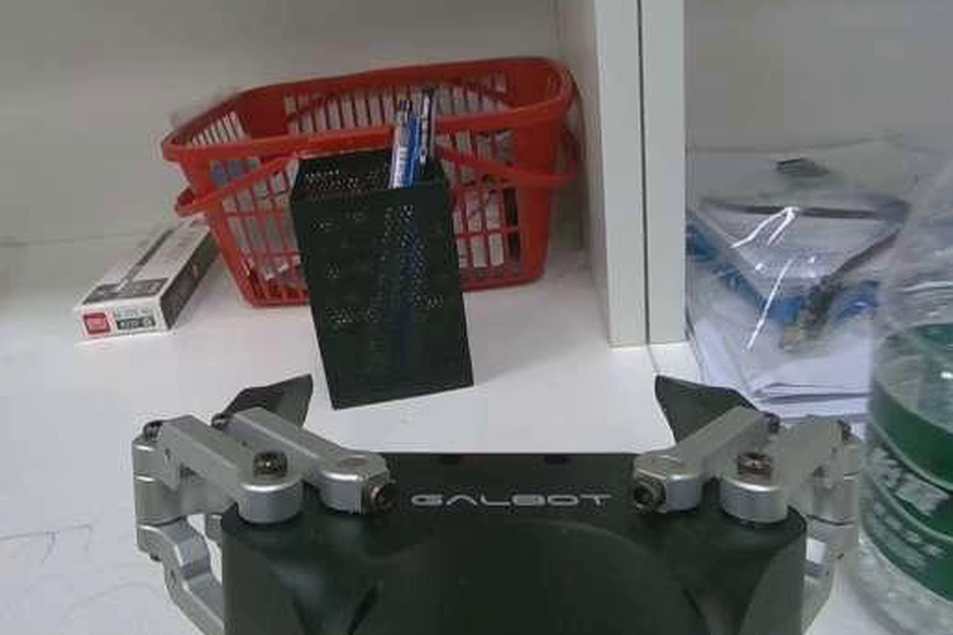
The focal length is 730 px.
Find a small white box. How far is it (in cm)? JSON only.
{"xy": [139, 297], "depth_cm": 45.7}
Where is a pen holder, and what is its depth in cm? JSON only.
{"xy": [378, 256], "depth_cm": 33.2}
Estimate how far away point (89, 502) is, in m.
0.316
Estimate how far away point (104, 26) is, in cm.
56.8
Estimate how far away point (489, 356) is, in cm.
38.7
